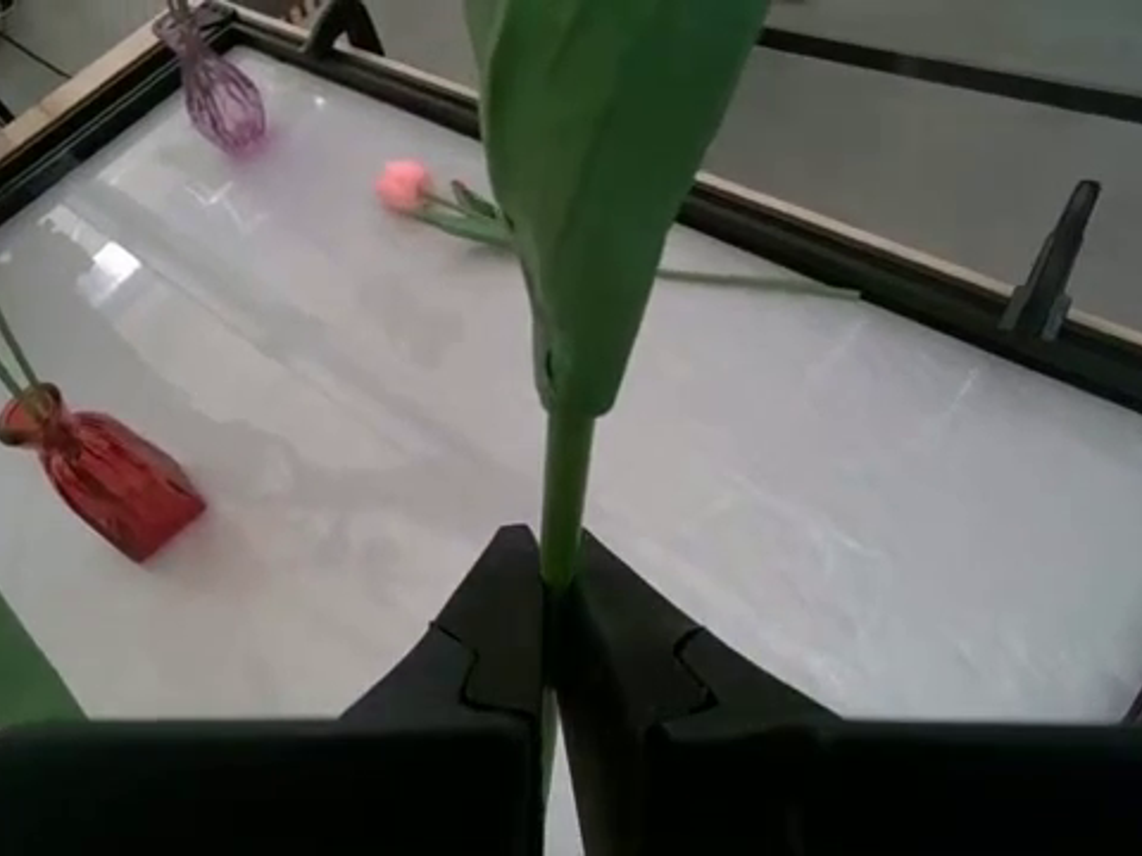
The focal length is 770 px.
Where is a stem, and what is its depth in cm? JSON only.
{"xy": [569, 426], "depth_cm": 8.7}
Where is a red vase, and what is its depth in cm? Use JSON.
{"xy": [120, 483], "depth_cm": 42.0}
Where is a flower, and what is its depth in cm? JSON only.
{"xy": [405, 177], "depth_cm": 55.0}
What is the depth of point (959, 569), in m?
0.334
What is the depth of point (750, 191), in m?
0.475
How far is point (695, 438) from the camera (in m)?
0.403
